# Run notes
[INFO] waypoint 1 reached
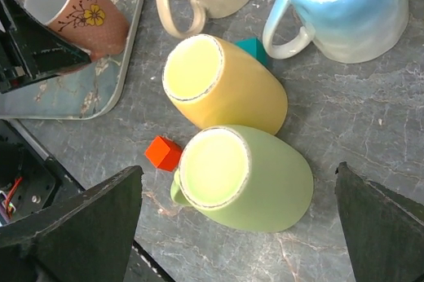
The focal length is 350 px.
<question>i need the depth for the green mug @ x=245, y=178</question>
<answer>22.3 centimeters</answer>
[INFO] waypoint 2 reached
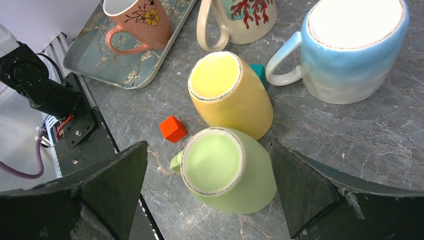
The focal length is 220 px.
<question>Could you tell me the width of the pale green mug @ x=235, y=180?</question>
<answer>6.9 centimeters</answer>
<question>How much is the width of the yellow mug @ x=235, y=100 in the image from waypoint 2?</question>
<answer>7.0 centimeters</answer>
